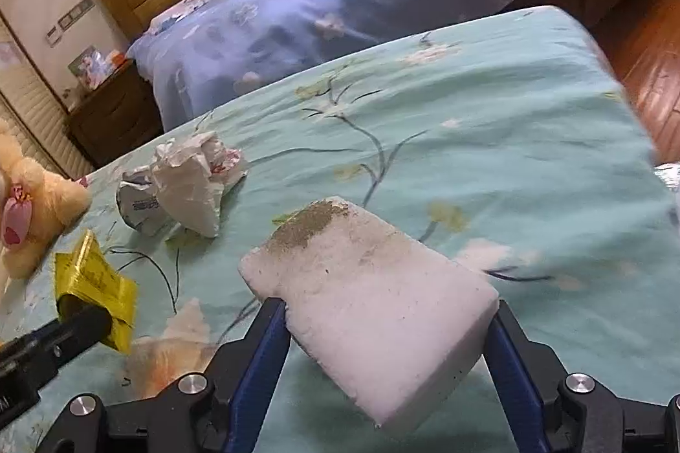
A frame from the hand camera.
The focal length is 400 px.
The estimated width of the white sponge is 0.045m.
